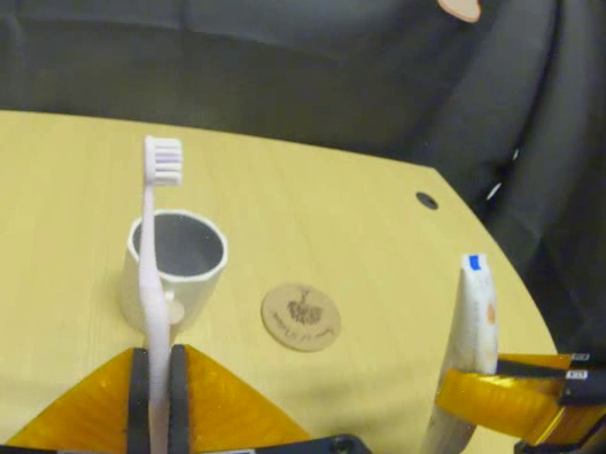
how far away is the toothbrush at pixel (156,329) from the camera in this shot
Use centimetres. ~12.0 centimetres
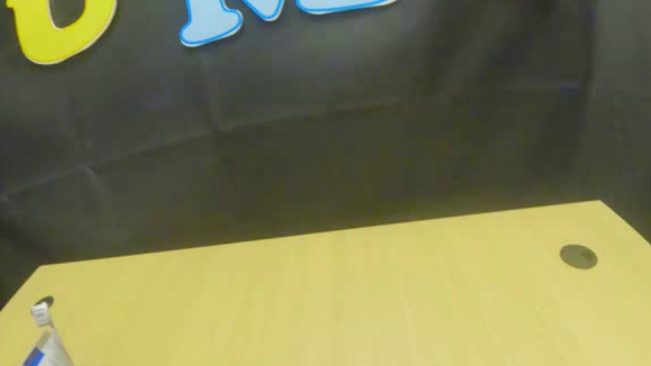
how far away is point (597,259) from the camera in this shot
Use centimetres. ~35.6 centimetres
